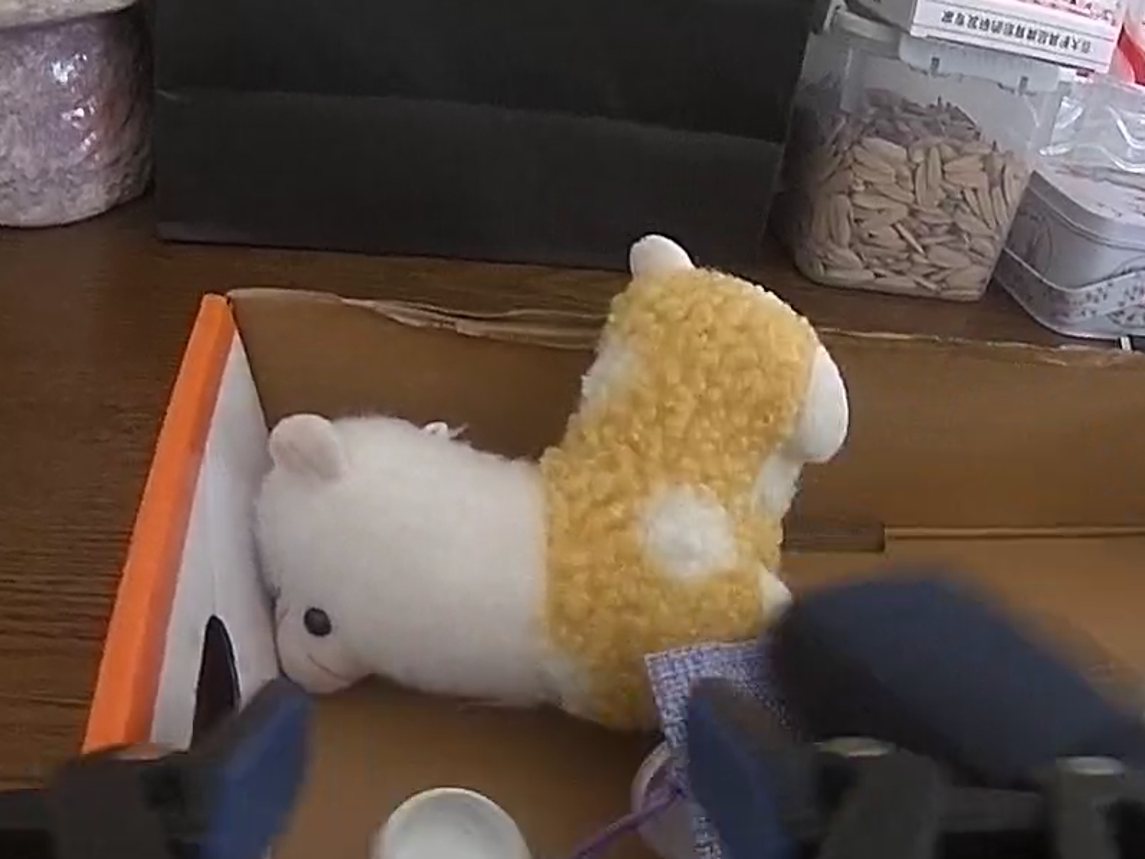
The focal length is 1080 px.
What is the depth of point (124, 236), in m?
0.430
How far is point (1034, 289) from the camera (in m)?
0.457
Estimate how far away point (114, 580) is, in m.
0.268
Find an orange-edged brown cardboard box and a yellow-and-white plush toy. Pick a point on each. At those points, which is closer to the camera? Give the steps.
Orange-edged brown cardboard box: pixel (1106, 492), depth ≈ 31.3 cm
Yellow-and-white plush toy: pixel (435, 564), depth ≈ 22.0 cm
Depths: 22.0 < 31.3
Closer: yellow-and-white plush toy
